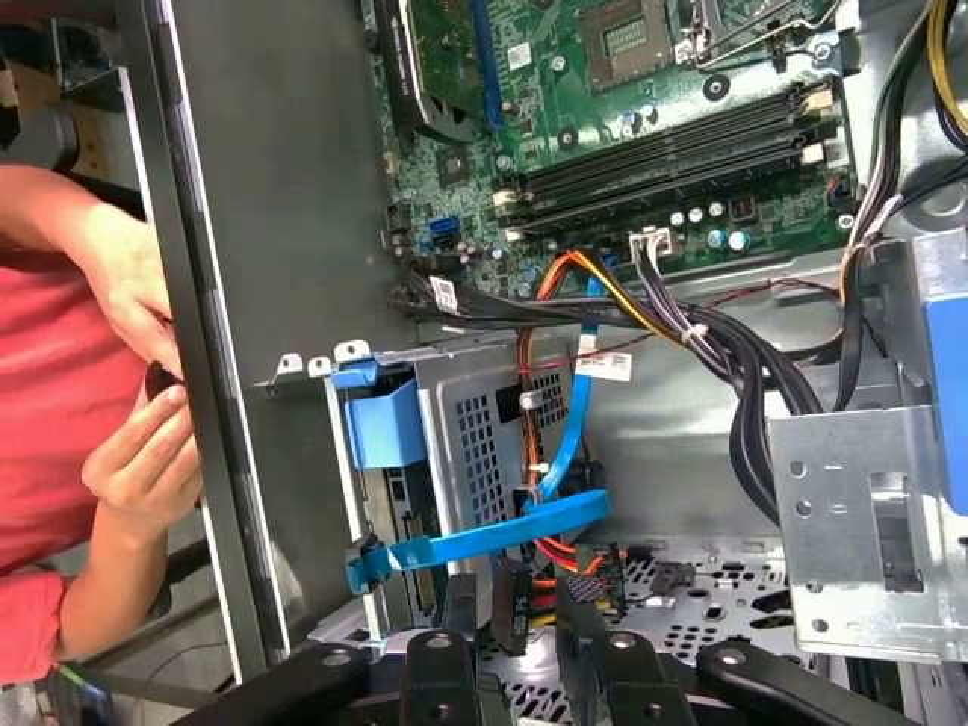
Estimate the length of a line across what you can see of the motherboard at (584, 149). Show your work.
Real span ≈ 25.2 cm
Edges: (384, 149), (849, 149)
Span in the image = 849 - 384 = 465 px
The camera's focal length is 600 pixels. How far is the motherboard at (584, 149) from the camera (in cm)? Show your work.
Distance from the camera = focal length * real span / span in the image = 600 * 25.2 / 465 = 32.5 cm
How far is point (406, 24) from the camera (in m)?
0.277
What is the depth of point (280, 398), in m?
0.271
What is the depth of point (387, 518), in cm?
23.0
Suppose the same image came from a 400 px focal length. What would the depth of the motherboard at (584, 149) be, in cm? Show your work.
Distance from the camera = focal length * real span / span in the image = 400 * 25.2 / 465 = 21.7 cm
